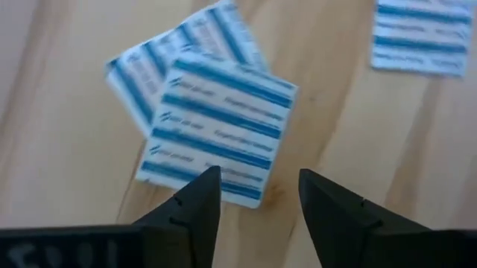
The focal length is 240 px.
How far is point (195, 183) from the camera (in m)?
0.088
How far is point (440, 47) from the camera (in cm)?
13.1
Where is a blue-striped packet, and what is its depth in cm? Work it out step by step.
Location: (226, 106)
Edge pixels: (157, 111), (277, 149)
Apparent size = sqrt((277 - 157)^2 + (149 - 111)^2) = 126 px
True size ≈ 6.0 cm
Depth = focal length * true size / apparent size = 240 * 6.0 / 126 = 11.4 cm
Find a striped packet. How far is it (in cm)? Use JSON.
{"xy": [212, 33], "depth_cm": 11.1}
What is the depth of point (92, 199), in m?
0.108
